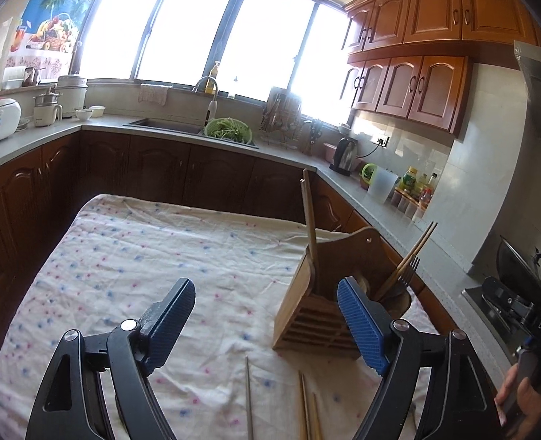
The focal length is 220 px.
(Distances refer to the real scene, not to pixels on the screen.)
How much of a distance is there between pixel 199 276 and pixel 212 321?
9.0cm

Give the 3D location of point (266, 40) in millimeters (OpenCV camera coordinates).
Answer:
(-20, -1502, 1441)

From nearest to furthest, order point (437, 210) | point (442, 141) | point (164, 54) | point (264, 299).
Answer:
point (264, 299), point (437, 210), point (442, 141), point (164, 54)

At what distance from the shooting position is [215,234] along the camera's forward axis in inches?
18.36

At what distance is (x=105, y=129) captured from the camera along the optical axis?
91.2cm

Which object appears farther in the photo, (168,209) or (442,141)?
(442,141)

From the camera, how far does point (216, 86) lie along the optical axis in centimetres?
132.8

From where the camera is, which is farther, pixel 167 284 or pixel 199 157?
pixel 199 157

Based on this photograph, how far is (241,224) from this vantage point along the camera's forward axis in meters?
0.515

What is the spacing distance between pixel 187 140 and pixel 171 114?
1.955 ft

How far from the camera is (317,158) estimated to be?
159.5cm

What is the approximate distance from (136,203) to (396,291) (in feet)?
1.738

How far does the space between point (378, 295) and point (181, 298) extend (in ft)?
0.894

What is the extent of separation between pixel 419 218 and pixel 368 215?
0.345 m

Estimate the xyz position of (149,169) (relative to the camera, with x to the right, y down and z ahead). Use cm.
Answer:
(-66.2, -27.8, 109.2)

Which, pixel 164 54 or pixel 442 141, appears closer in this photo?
pixel 442 141

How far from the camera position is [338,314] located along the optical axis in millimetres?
237

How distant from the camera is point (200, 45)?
136.7 centimetres

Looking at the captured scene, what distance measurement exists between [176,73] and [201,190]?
1131 mm

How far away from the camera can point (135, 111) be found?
52.57 inches

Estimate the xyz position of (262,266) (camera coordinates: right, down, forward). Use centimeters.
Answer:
(-1.5, 9.1, 43.2)

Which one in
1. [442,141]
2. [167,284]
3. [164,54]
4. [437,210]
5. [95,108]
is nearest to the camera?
[167,284]

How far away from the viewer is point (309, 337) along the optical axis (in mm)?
260
